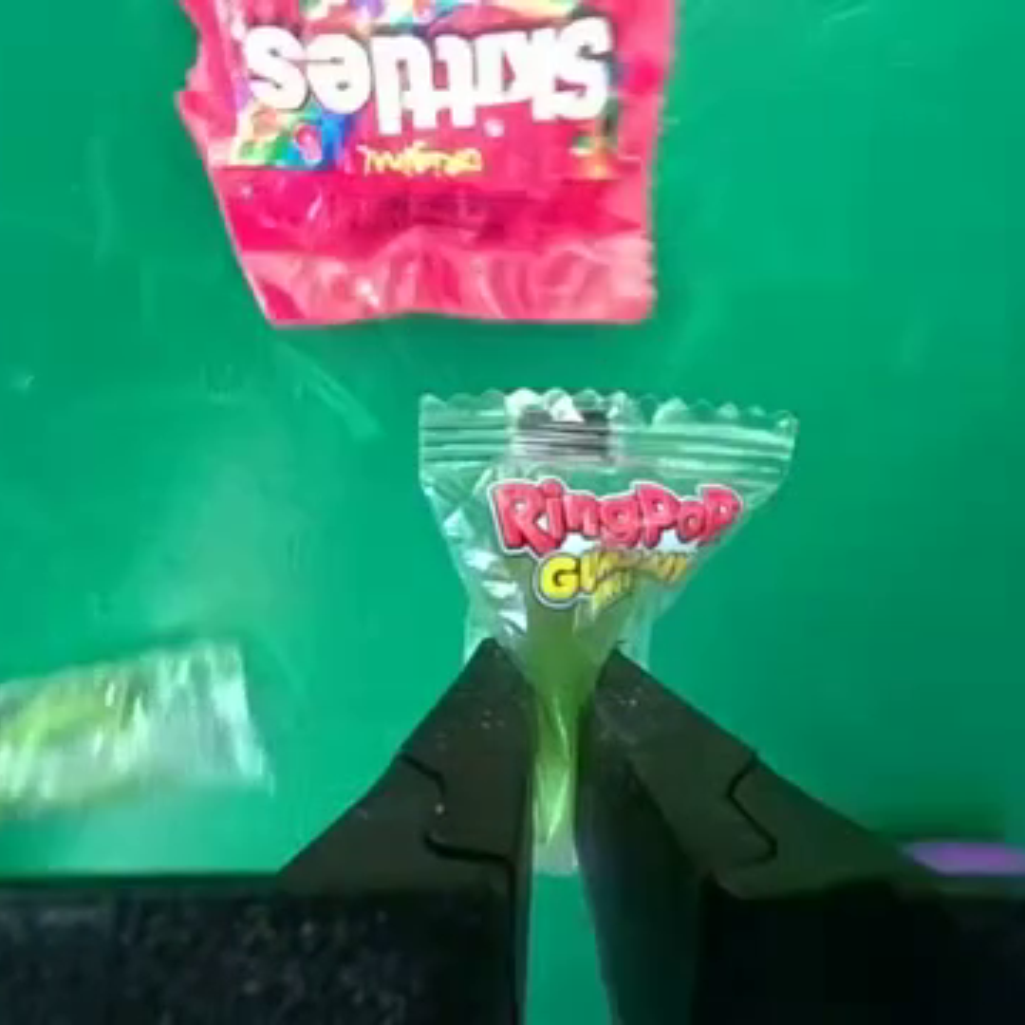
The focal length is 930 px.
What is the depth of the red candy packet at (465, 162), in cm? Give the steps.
Physical size ≈ 7.5 cm
Endpoints: (206, 162), (653, 162)
Size in the image = 653 - 206 = 447 px
Depth = focal length * physical size / size in the image = 930 * 7.5 / 447 = 15.6 cm
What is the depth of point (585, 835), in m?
0.090
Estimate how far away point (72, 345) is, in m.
0.159
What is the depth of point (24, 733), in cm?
18.9
